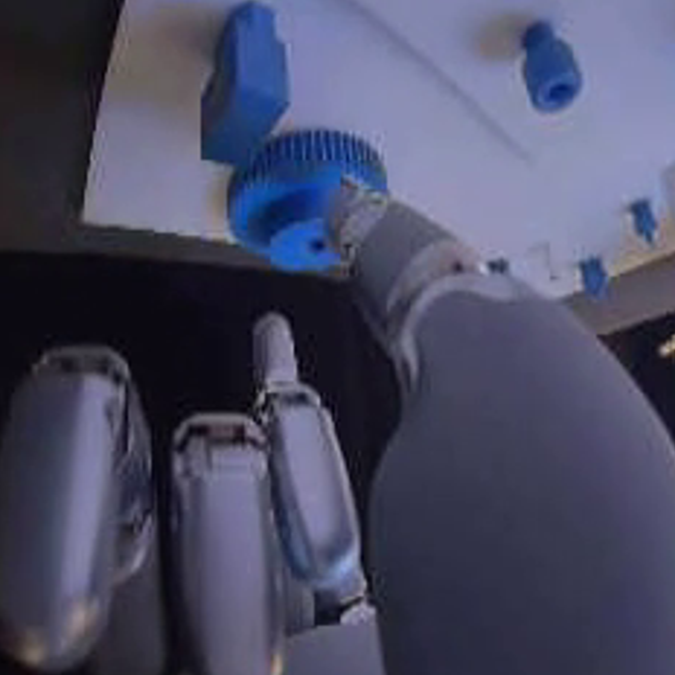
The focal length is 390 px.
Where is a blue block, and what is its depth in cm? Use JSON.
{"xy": [248, 88], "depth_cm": 6.5}
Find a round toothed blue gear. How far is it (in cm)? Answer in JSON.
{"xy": [277, 202], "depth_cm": 12.0}
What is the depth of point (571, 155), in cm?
13.6
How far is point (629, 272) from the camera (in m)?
0.318
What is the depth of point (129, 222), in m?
0.126
